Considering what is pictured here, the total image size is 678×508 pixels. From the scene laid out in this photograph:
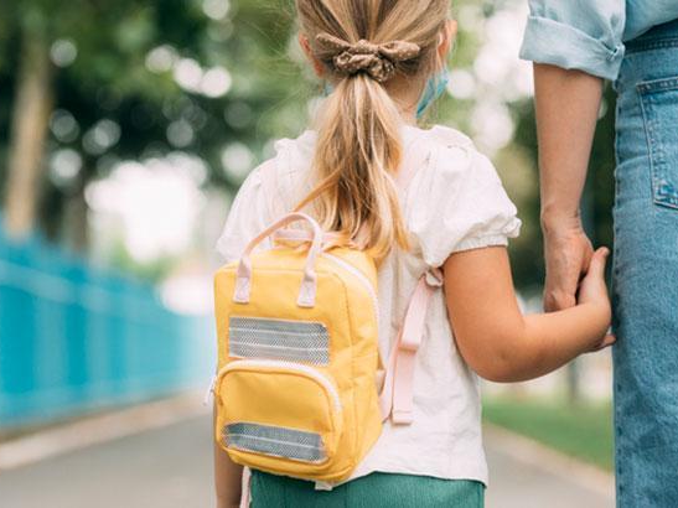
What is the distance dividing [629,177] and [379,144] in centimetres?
43

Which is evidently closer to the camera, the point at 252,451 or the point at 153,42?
the point at 252,451

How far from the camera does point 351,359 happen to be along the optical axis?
2.00 metres

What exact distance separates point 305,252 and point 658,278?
58 cm

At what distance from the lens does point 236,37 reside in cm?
1691

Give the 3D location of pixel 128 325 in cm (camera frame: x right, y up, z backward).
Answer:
(-335, -113, -2051)

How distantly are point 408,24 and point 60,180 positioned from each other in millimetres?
20990

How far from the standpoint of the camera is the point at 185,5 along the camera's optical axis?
11.1 meters

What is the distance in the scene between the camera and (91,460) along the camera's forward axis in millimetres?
10188

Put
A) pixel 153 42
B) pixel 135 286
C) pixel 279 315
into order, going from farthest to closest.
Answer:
1. pixel 135 286
2. pixel 153 42
3. pixel 279 315

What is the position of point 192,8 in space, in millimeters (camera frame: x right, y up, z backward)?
(-1266, 2129, -11141)

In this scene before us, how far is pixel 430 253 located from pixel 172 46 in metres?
10.2

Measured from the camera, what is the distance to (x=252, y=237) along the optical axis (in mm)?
2299

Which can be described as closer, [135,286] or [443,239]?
[443,239]

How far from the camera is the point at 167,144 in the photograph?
21.7 metres

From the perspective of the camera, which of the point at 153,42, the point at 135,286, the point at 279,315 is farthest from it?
the point at 135,286

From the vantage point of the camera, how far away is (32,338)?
1348cm

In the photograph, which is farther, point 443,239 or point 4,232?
point 4,232

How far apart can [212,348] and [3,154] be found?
746 inches

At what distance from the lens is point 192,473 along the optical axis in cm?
895

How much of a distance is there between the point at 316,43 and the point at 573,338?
0.68 metres

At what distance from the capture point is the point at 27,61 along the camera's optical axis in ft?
55.9

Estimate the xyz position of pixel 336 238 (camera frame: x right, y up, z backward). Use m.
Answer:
(0.00, 0.02, -2.07)
